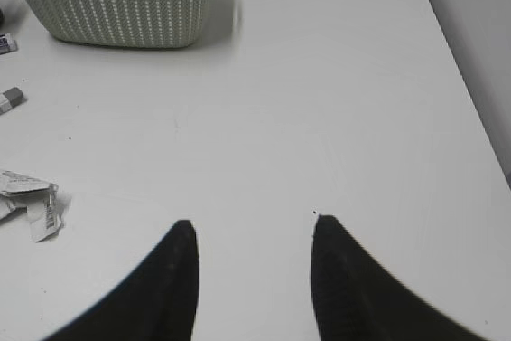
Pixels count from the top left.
up or down in the picture so the gripper points at the basket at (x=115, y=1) Answer: Up
how far is the basket in front of gripper along the direction its pointing
(Unit: centimetres) Answer: About 37.9 centimetres
To grab the basket, do I steer left or right? Answer: Left
